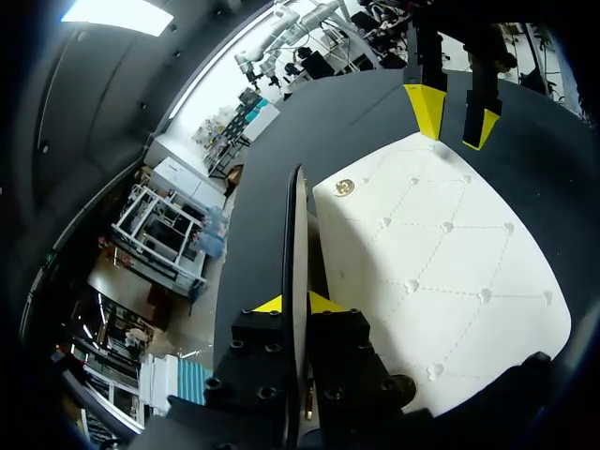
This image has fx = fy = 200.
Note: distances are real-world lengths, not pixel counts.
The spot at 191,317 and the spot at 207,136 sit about 4.57m from each other.
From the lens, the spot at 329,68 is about 3.42m away.
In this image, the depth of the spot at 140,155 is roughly 4.17m.
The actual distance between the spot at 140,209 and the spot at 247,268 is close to 4.08m.
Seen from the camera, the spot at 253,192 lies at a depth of 0.62m.
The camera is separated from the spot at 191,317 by 2.82m.
